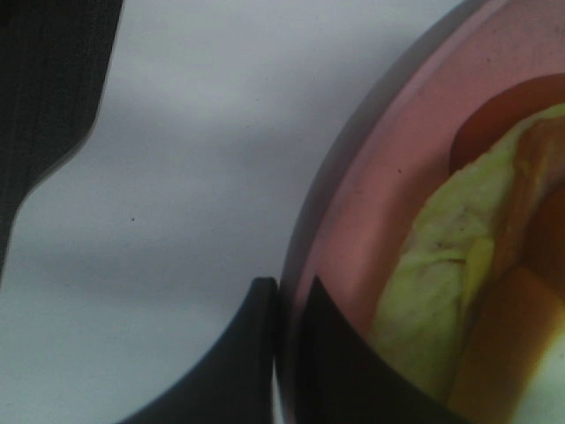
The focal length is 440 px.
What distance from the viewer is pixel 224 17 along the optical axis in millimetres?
206

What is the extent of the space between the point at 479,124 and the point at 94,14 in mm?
167

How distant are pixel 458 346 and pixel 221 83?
0.510 ft

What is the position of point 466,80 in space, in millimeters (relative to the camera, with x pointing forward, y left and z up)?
(113, -47, 29)

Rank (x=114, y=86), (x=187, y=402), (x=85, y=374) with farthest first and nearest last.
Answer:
(x=85, y=374) → (x=114, y=86) → (x=187, y=402)

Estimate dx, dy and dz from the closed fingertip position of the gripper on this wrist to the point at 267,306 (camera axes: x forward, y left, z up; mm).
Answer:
(-23, 3, 6)

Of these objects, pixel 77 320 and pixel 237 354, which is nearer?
pixel 237 354

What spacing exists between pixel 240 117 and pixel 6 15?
4.28 inches

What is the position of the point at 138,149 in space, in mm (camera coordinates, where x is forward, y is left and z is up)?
(218, 71, 22)

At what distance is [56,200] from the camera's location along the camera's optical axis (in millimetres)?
218

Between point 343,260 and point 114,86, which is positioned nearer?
point 343,260

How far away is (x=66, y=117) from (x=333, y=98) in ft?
0.429

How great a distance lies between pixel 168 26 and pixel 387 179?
13.7cm

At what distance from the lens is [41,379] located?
247 millimetres

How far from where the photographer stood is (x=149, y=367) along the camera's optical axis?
263 millimetres

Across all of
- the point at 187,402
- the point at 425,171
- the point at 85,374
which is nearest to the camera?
the point at 187,402

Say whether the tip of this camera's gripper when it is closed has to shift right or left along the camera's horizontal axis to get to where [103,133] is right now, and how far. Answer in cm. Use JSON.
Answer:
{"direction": "left", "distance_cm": 8.6}

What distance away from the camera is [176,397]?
6.6cm

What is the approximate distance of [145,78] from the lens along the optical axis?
207mm

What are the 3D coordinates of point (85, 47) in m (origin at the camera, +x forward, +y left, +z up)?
(0.199, 0.088, 0.066)

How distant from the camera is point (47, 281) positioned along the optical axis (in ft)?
0.755

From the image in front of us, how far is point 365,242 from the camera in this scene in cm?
12.1

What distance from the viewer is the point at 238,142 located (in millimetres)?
230

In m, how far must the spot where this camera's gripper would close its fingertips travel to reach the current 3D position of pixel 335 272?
0.018

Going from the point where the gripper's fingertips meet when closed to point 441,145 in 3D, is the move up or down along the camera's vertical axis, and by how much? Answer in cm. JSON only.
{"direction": "up", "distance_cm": 4.4}

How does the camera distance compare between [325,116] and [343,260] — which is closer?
[343,260]

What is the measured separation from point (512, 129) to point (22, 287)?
9.22 inches
